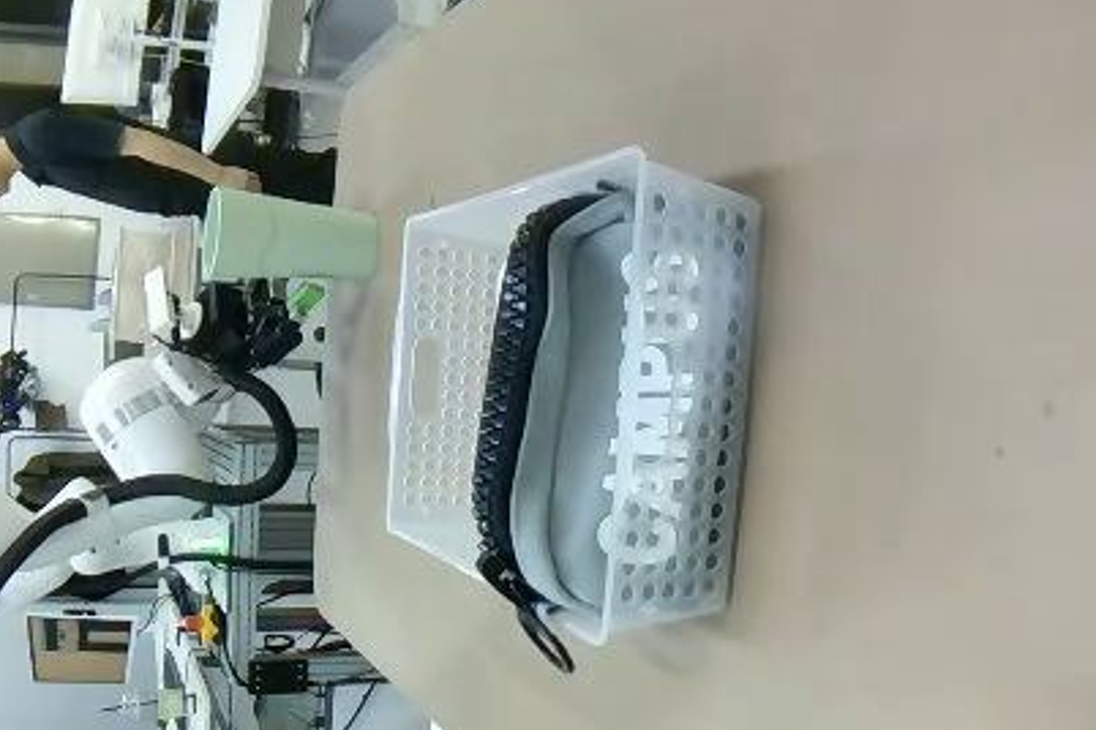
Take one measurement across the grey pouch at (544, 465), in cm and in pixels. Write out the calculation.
True size ≈ 20.4 cm
Edge pixels: (531, 641), (564, 201)
Apparent size = √((564 - 531)² + (641 - 201)²) = 441 px
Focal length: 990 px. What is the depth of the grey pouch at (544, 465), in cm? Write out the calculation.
Depth = focal length · true size / apparent size = 990 · 20.4 / 441 = 45.8 cm
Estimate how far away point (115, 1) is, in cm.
461.6
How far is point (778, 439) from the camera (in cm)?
42.1
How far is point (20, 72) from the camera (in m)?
5.541
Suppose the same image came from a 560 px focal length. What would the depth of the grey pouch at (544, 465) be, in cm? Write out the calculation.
Depth = focal length · true size / apparent size = 560 · 20.4 / 441 = 25.9 cm
